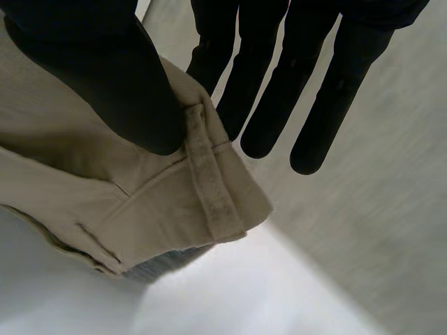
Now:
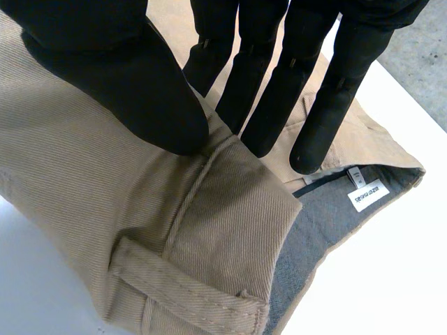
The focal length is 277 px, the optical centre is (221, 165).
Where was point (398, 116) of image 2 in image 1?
[261, 278]
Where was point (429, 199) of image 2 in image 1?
out of view
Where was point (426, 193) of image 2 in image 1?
out of view
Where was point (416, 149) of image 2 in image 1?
[270, 316]
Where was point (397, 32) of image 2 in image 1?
[266, 194]
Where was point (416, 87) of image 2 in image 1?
[290, 237]
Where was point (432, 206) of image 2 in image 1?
out of view
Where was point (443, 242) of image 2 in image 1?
out of view
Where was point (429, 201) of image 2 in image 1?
out of view
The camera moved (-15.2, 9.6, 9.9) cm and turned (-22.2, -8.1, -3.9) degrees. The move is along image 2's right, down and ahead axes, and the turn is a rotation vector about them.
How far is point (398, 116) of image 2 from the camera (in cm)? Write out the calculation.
In image 1: (261, 278)
Lens distortion: small
Without the rotation = (261, 278) rotated by (22.2, 8.1, 3.9) degrees = (294, 170)
Parallax in x = 294 - 398 = -104 px
Pixels from centre = 294 - 221 = 73 px
Depth = (focal length * move right - pixels from centre * move ahead) / parallax = (277 * (-15.2) - 73 * 9.9) / (-104) = (-4210.4 - 722.7) / (-104) = -4933.1 / (-104) = 47.4 cm
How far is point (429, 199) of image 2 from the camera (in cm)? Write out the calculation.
In image 1: out of view, so can't triangulate
Depth ≈ 32.6 cm
